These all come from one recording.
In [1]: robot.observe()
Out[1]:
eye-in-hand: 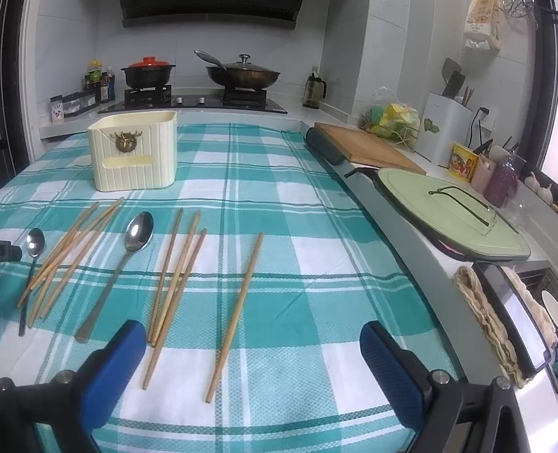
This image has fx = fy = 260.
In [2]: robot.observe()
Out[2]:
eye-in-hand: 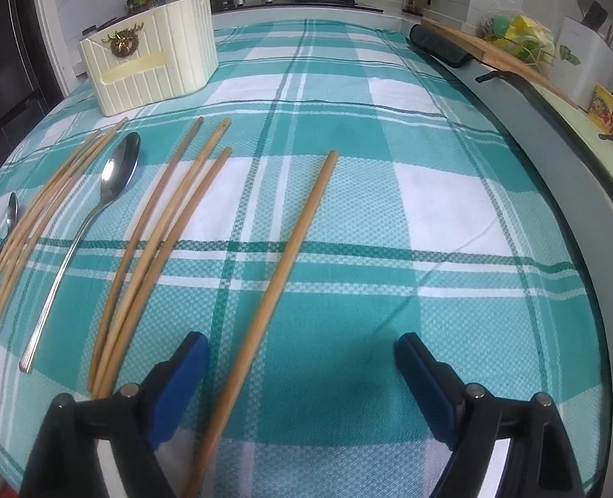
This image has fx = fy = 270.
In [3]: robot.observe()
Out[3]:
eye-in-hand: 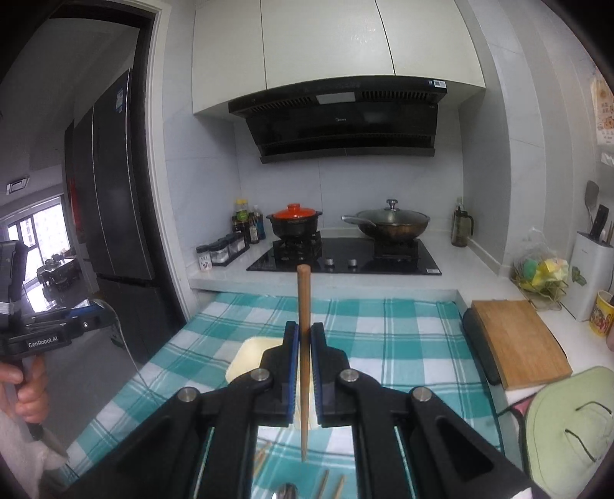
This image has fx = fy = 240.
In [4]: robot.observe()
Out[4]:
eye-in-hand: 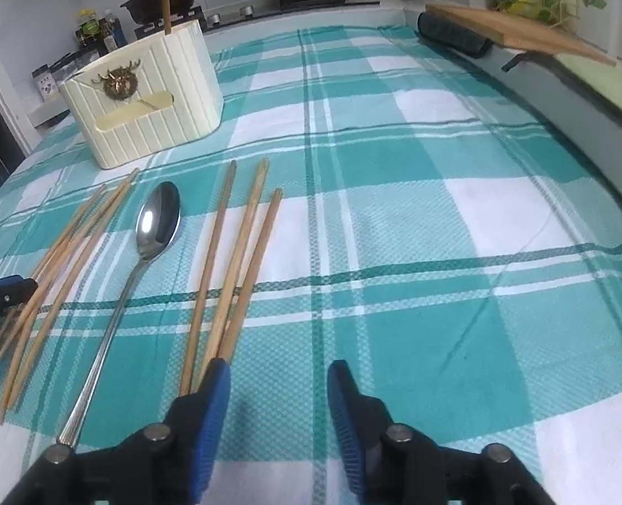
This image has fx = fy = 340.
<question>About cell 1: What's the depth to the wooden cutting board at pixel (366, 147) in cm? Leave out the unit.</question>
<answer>58.7</answer>
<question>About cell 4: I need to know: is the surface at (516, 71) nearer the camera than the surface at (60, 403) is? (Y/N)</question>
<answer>N</answer>
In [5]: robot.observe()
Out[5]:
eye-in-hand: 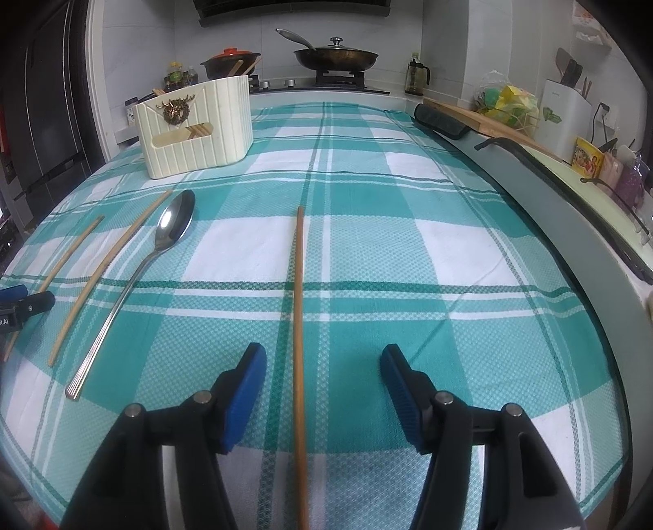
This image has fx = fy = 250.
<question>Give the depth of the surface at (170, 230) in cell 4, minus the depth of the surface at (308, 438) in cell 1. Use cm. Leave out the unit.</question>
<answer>7.3</answer>
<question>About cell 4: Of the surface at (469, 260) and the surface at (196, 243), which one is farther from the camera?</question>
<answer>surface at (196, 243)</answer>
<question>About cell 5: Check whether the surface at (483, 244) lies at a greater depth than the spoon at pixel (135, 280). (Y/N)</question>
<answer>Y</answer>
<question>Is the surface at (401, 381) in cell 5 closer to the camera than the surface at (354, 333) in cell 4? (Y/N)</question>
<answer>Y</answer>
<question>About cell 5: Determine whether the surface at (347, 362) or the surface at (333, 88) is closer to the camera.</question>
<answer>surface at (347, 362)</answer>
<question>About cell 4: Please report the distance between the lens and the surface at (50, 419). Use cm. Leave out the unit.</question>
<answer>13.5</answer>
